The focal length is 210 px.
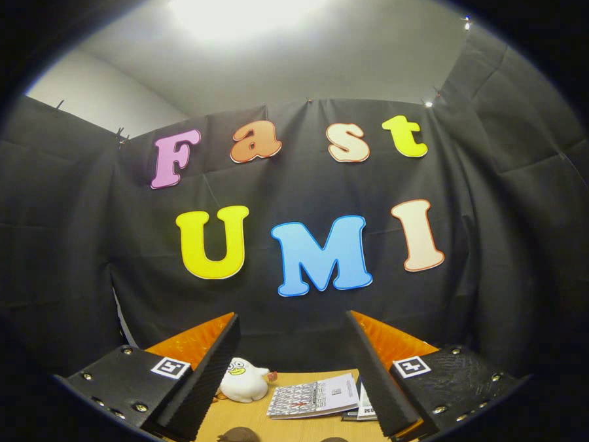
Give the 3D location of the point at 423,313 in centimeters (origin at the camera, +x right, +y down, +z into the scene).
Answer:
(50.2, 40.8, 62.8)

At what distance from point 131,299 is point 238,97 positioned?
70.54 inches

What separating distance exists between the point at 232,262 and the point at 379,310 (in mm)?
567

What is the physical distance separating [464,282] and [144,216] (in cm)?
140.0

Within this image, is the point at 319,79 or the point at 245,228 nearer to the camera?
the point at 245,228

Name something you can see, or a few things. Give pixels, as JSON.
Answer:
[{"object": "table", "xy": [235, 416]}]

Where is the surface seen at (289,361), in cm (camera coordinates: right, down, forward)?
(-1.8, 60.1, 61.5)

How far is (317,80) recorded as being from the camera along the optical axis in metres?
1.278

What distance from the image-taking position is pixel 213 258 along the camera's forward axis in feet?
2.398

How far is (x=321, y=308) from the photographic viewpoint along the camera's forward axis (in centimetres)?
66.3

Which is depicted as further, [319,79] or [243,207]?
[319,79]

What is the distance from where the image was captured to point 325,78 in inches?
49.28

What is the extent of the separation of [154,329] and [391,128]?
1.499m

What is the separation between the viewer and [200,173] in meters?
0.797

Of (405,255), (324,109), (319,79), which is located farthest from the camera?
(319,79)

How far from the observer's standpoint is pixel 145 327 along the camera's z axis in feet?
2.202

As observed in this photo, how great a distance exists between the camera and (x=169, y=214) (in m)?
0.762

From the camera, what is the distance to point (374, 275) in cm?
67.5
